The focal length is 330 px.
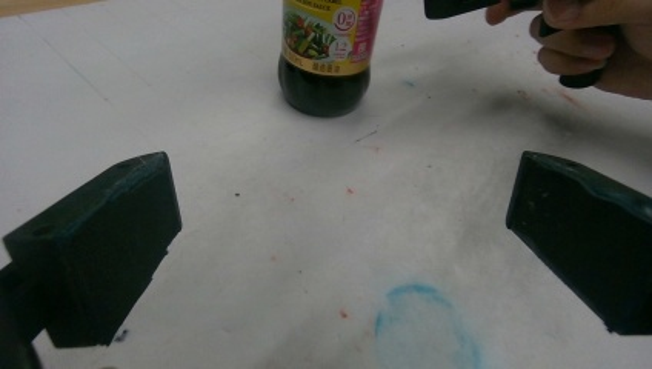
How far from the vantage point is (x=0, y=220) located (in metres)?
0.154

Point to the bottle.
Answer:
(328, 53)
